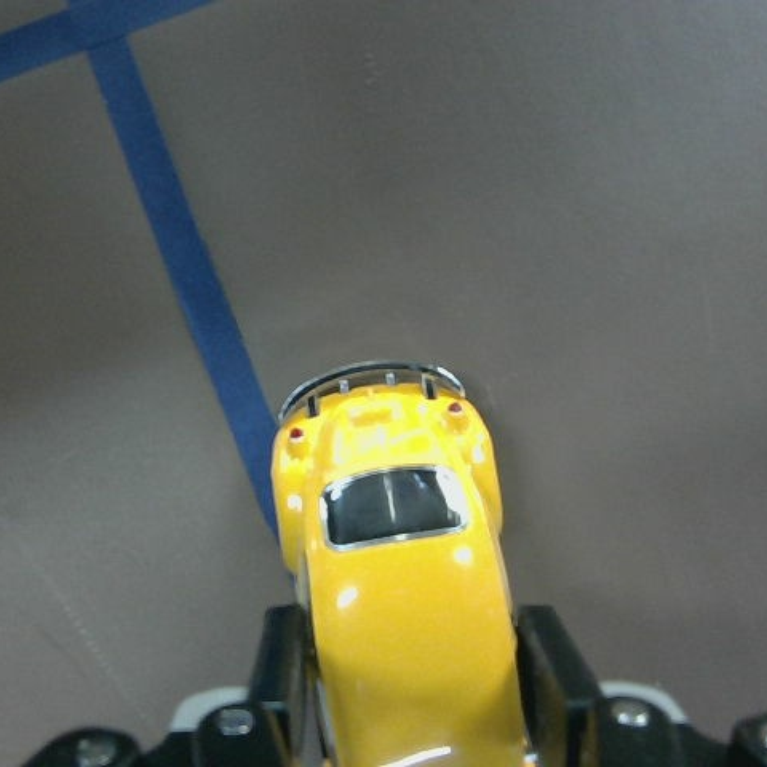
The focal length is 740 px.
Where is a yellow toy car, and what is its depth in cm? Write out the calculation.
Pixel: (385, 472)
Endpoints: (297, 581), (500, 557)
Apparent size = √((500 − 297)² + (581 − 557)²) = 204 px
True size ≈ 4.0 cm
Distance from the camera = focal length × true size / apparent size = 740 × 4.0 / 204 = 14.5 cm
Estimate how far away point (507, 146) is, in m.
0.175
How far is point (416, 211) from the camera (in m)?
0.175
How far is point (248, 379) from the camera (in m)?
0.175
